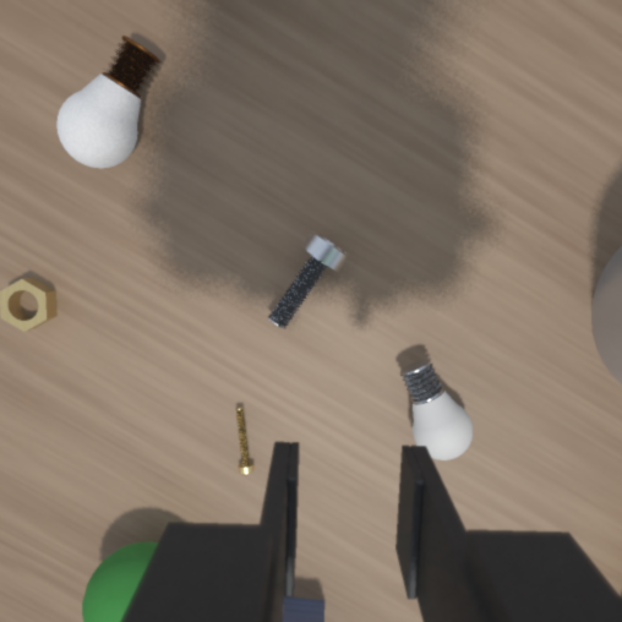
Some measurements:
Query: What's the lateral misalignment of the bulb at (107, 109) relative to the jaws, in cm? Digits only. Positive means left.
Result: +7.1
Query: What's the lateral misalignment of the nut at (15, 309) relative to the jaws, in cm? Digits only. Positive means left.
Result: +11.3
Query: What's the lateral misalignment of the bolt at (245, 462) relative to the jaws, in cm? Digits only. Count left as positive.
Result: +3.3
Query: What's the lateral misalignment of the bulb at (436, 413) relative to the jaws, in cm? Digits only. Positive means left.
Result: -3.4
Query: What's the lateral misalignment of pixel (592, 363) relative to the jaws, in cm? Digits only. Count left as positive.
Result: -9.3
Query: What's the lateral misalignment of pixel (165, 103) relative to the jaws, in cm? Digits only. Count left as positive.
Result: +5.8
